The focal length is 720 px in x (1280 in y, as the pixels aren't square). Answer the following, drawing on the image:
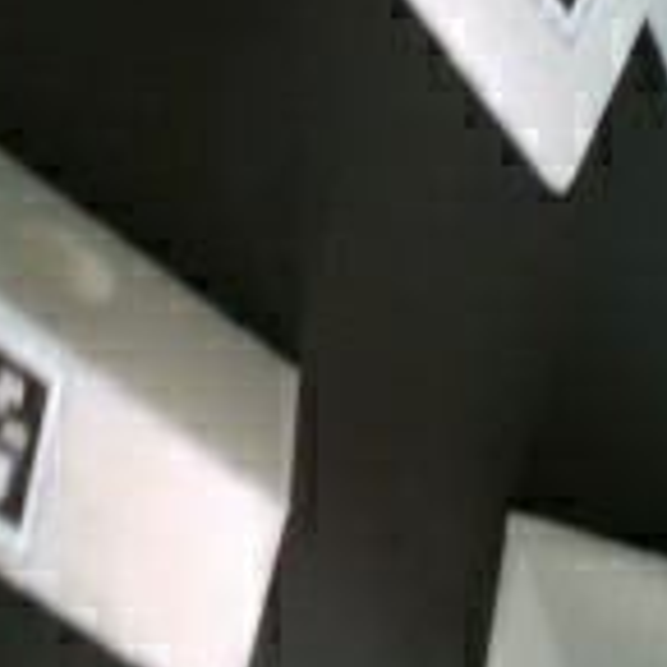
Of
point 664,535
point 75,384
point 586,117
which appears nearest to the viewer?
point 75,384

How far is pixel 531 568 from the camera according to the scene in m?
0.191

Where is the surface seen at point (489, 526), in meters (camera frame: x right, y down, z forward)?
(0.046, 0.032, 0.213)

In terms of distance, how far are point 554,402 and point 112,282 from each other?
0.123 metres

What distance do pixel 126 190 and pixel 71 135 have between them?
17mm

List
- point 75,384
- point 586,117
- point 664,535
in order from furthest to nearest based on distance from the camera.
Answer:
point 664,535 → point 586,117 → point 75,384

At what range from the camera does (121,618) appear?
0.152 meters

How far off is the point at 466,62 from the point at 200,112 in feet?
0.233

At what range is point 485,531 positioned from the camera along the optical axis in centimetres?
21.3

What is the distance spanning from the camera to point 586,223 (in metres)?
0.202

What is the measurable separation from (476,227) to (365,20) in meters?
0.044

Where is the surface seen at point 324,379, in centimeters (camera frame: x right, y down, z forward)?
(-0.3, 0.7, 20.7)

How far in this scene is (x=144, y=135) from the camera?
19.7 cm

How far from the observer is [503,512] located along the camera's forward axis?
0.697ft

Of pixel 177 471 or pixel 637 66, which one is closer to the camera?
pixel 177 471

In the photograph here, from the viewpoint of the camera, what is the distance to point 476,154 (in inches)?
7.82

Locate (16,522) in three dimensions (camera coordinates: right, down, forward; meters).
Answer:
(-0.065, 0.022, 0.149)

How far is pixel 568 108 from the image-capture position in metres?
0.184

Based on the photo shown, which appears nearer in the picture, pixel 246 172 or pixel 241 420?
pixel 241 420

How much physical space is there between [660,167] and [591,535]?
0.061 meters

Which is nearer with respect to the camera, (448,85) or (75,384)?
(75,384)

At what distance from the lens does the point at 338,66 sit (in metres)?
0.195
